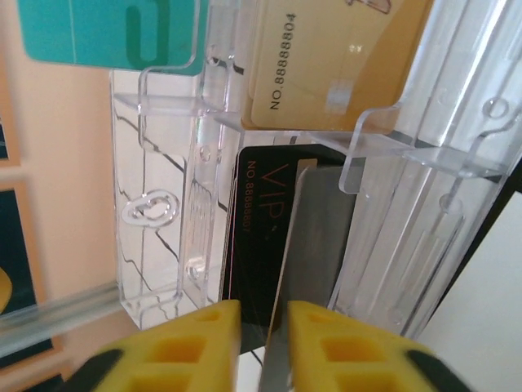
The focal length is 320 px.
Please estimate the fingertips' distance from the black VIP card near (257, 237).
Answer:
~0.9 inches
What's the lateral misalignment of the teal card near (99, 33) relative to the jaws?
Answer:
left by 2.1 inches
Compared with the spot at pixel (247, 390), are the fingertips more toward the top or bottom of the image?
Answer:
top
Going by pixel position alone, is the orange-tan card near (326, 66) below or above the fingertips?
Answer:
above
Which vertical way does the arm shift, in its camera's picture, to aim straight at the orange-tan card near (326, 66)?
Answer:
up
